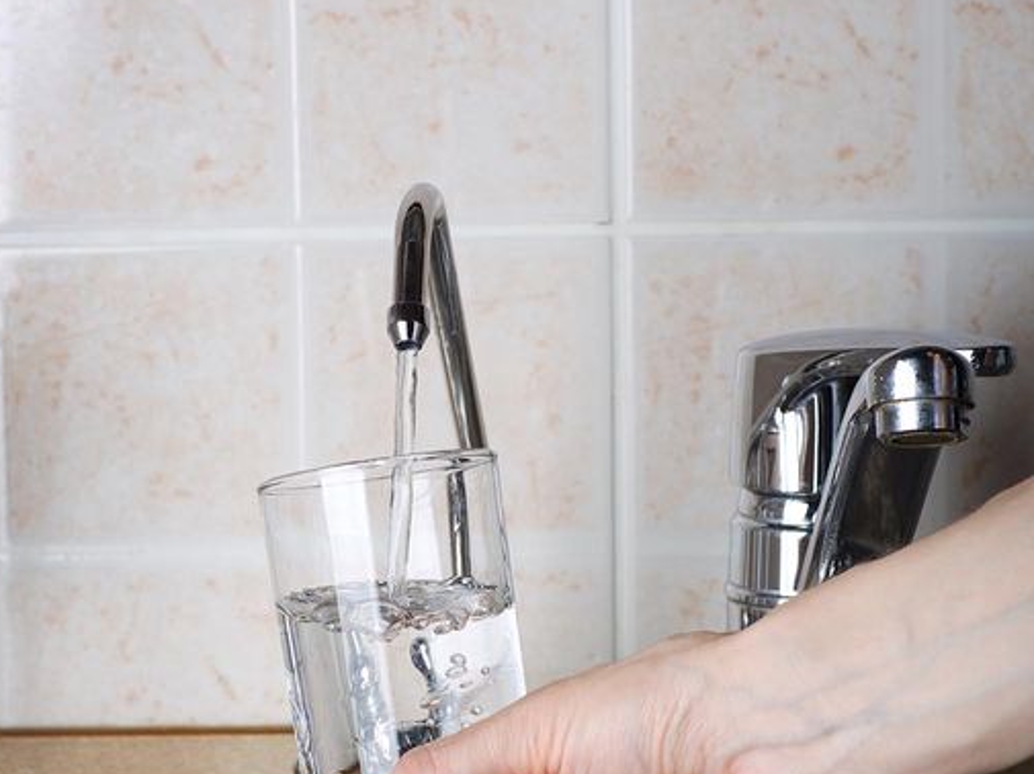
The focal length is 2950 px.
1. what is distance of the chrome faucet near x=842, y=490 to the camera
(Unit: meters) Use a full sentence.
From the lens, the chrome faucet near x=842, y=490 is about 0.844 metres away.
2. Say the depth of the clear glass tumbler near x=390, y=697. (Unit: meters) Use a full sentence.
Measured from the camera, the clear glass tumbler near x=390, y=697 is 0.699 metres away.
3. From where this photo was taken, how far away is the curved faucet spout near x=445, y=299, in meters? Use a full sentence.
From the viewpoint of this photo, the curved faucet spout near x=445, y=299 is 0.879 metres away.
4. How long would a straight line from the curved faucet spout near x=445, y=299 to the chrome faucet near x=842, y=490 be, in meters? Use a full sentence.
The curved faucet spout near x=445, y=299 and the chrome faucet near x=842, y=490 sit about 0.133 metres from each other.
